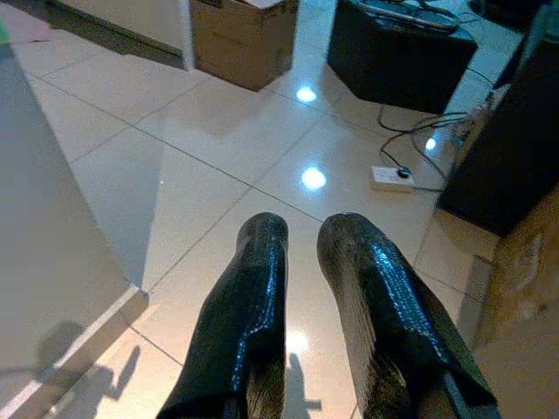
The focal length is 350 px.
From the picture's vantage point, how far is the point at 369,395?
6.6cm

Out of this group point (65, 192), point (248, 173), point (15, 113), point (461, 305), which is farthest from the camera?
point (248, 173)

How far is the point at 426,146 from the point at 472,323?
0.664 meters

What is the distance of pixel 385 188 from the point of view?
109.8cm

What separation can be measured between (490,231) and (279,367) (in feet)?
3.697

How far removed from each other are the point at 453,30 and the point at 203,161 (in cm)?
99.6

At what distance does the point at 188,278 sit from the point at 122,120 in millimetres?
689

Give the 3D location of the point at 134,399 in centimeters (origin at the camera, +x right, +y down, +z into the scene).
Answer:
(-28.4, 38.2, 69.7)

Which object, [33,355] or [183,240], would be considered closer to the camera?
[33,355]

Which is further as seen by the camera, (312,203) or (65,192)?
(312,203)

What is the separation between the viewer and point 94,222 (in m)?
0.596

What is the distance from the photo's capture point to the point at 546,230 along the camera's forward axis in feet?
2.479

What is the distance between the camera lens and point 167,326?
790mm

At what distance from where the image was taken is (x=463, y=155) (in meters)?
0.987

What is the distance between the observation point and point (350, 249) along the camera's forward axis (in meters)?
0.079

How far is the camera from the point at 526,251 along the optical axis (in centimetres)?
78.9

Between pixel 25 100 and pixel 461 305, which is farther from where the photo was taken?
pixel 461 305

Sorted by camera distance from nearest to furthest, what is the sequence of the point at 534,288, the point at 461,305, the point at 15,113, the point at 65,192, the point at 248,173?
the point at 15,113 < the point at 65,192 < the point at 534,288 < the point at 461,305 < the point at 248,173

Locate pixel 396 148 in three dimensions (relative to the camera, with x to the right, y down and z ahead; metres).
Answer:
(0.427, -0.209, 1.248)

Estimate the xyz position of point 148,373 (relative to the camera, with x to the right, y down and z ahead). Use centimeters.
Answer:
(-26.8, 34.4, 72.8)

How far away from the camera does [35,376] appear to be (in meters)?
0.632

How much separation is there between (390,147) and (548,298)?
2.446 feet

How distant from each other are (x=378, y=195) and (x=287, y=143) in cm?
36.0
